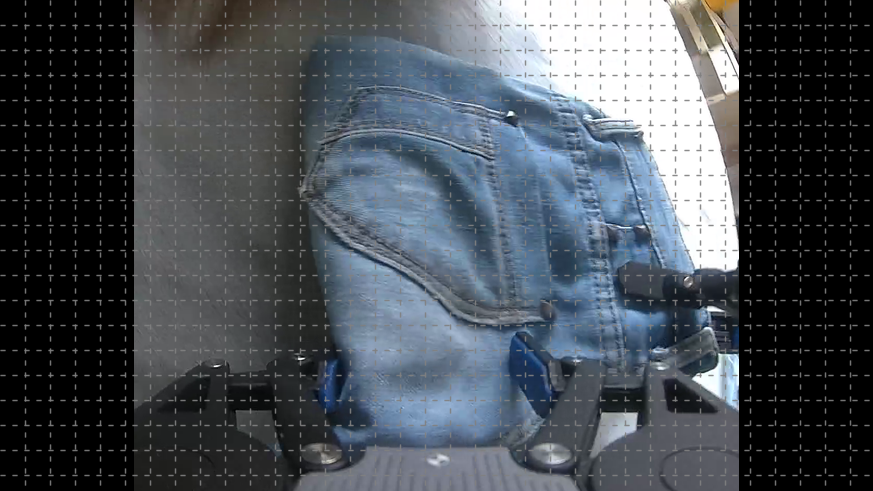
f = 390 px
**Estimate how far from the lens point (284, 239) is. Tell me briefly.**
17.6 centimeters, roughly.

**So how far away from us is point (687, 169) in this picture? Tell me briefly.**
Somewhere near 59.3 centimeters.

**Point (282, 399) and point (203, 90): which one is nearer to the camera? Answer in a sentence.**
It's point (282, 399).

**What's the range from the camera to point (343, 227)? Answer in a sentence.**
It's about 13.9 centimeters away.

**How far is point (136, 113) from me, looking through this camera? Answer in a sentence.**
It's about 13.9 centimeters away.

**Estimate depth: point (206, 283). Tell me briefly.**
Roughly 15.1 centimeters.

